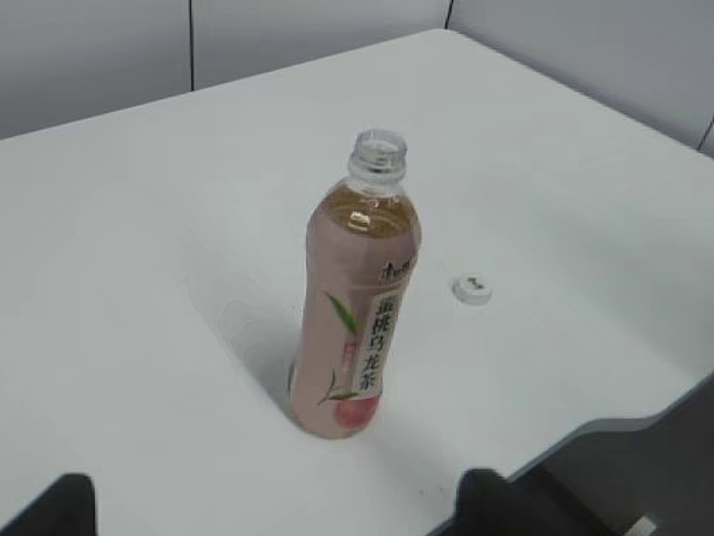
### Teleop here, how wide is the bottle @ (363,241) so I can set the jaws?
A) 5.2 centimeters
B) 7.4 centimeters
A) 5.2 centimeters

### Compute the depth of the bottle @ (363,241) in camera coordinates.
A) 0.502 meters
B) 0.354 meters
B) 0.354 meters

